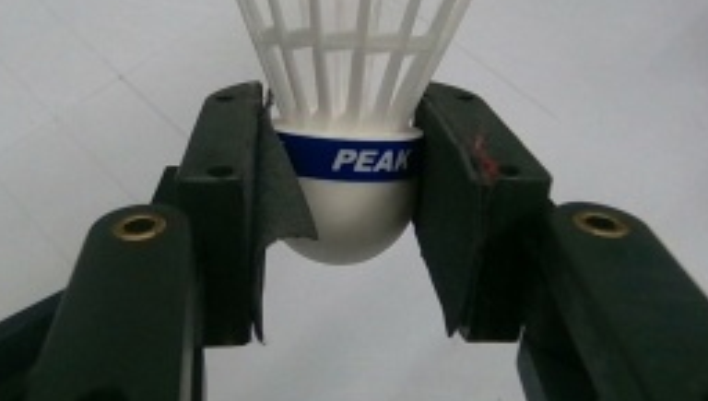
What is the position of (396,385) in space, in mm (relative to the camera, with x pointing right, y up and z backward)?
(13, -58, -194)

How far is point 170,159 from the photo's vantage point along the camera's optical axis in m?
0.217

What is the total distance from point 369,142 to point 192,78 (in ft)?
0.535

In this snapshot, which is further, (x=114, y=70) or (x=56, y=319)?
(x=114, y=70)

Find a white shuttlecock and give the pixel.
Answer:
(349, 48)

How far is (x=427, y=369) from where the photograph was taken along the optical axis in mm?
198

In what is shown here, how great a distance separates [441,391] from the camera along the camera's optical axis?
0.196 metres

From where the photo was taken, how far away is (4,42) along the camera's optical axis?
0.745ft

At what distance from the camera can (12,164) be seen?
204 millimetres

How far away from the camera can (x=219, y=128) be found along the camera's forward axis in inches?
3.66

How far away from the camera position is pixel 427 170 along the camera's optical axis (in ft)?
0.326

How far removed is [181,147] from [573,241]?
172 millimetres

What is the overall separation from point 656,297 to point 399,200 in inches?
1.67

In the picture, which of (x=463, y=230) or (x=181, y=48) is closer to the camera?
(x=463, y=230)

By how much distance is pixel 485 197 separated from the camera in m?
0.082

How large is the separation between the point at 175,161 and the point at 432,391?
0.390ft

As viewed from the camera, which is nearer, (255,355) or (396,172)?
(396,172)

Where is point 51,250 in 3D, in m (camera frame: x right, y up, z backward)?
(-0.101, -0.017, -0.193)
